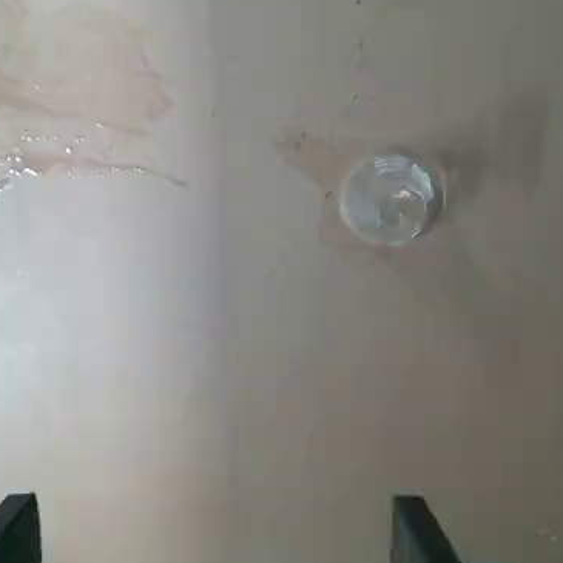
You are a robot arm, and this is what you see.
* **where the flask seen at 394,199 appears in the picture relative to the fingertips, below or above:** above
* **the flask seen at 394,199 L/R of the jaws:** right
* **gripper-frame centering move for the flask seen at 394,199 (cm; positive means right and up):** 13.7, 9.4
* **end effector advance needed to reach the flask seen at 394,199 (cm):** 41.4
